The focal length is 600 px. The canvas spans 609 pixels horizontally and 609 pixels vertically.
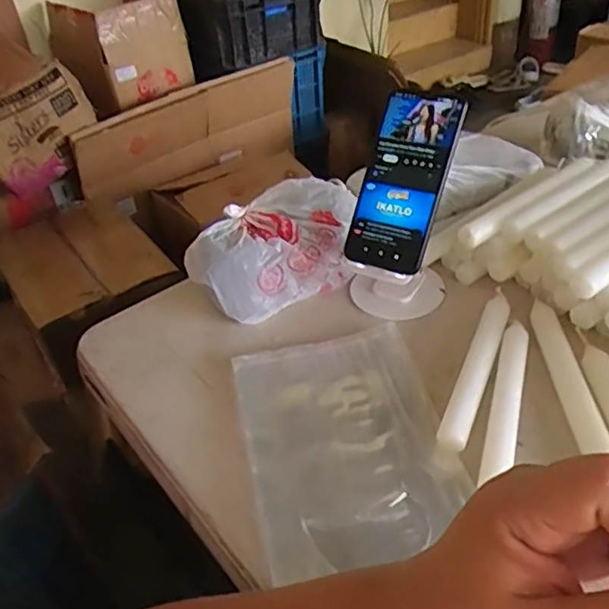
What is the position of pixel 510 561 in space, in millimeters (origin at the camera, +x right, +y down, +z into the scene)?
(66, 82, 188)

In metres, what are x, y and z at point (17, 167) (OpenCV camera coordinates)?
(-0.749, -0.358, 1.567)

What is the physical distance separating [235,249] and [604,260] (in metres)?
0.332

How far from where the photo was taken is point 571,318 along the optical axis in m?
0.536

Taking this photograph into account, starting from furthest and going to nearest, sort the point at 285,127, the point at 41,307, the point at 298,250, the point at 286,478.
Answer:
the point at 285,127, the point at 41,307, the point at 298,250, the point at 286,478

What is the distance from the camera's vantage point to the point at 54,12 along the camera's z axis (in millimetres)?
2419

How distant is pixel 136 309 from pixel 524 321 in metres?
0.392

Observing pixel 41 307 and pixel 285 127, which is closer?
pixel 41 307

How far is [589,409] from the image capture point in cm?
46.1

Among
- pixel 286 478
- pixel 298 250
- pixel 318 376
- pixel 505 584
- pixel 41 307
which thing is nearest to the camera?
pixel 505 584

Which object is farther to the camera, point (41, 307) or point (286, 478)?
point (41, 307)

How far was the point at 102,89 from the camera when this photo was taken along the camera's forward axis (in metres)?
1.812

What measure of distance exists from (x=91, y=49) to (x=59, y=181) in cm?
53.7

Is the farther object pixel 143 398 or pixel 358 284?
pixel 358 284

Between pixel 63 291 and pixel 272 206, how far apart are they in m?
0.785

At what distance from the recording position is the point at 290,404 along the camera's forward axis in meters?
0.496

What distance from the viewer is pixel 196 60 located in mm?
2114

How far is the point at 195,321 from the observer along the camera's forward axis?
1.973ft

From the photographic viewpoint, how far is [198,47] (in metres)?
2.091

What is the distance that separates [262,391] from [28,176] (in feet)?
4.407

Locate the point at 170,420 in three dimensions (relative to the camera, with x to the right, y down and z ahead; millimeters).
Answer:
(-117, 102, 523)

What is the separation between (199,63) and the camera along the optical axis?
2.102 metres

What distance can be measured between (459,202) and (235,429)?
1.255 feet
